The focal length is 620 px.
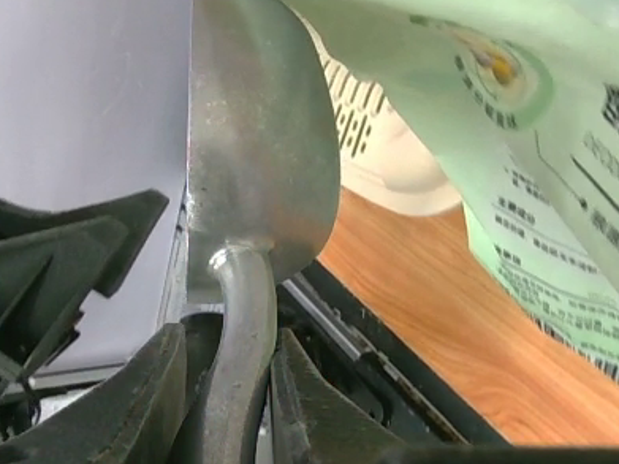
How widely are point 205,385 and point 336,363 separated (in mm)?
417

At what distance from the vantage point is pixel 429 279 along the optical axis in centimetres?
44.5

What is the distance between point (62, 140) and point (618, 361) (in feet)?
1.875

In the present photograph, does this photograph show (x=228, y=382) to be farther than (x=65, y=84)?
No

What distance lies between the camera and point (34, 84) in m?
0.606

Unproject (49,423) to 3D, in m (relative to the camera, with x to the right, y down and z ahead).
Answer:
(-0.037, 0.027, 0.084)

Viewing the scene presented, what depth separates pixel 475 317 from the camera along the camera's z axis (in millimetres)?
413

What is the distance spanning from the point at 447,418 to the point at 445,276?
0.102m

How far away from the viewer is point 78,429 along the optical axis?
0.081m

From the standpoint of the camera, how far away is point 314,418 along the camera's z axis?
89mm

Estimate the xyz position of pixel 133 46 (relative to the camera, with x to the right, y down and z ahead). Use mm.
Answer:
(-185, -195, 642)

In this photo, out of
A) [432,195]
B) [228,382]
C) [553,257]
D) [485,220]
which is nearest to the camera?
[228,382]

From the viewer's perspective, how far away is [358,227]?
50.6 cm

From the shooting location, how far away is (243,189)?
0.467ft

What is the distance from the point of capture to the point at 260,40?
15.1cm

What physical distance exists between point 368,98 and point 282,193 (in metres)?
0.229

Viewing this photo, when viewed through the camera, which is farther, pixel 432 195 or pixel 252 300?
pixel 432 195

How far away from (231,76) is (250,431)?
8.1cm

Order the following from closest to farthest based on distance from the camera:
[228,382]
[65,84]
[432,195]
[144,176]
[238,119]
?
[228,382] → [238,119] → [432,195] → [65,84] → [144,176]

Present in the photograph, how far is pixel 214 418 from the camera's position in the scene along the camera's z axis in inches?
4.21

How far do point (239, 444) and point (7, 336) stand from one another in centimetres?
20.9

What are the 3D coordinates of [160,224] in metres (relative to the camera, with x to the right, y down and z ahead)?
(-0.188, -0.010, 0.767)

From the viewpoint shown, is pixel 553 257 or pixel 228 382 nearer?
pixel 228 382
